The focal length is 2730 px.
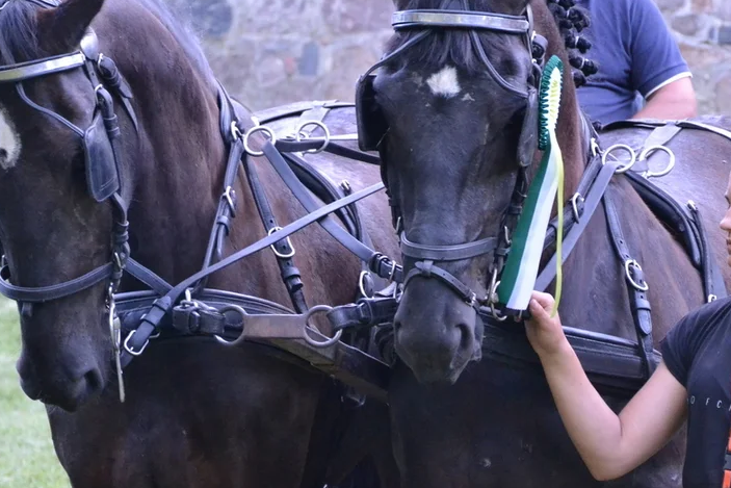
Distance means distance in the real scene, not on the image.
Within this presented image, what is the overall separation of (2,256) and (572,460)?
127cm

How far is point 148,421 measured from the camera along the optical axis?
6.30 m

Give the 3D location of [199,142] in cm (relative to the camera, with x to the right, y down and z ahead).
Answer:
(-39, -24, 645)

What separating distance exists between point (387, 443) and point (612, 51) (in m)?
2.52

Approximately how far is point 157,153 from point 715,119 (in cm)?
347

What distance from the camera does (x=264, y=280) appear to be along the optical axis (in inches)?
262

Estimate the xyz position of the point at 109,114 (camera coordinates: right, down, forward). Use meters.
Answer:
(-0.52, -0.26, 5.60)

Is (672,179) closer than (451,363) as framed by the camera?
No

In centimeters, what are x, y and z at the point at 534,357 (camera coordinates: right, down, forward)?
(35, 24, 570)

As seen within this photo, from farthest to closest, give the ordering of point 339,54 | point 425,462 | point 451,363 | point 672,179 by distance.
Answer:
point 339,54 → point 672,179 → point 425,462 → point 451,363

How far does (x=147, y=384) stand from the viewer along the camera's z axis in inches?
250

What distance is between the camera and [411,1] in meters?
5.26

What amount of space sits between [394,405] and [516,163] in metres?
1.01

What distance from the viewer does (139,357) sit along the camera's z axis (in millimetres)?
6341

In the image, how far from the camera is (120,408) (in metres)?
6.32

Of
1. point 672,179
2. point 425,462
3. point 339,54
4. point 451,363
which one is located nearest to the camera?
point 451,363

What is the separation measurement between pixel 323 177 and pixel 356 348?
0.85 m

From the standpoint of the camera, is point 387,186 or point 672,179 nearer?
point 387,186

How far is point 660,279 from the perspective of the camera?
6.21 m

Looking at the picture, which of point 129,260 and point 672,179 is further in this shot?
point 672,179

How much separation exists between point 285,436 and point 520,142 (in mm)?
1672

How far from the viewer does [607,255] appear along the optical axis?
600 centimetres

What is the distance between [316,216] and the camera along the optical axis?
6585mm
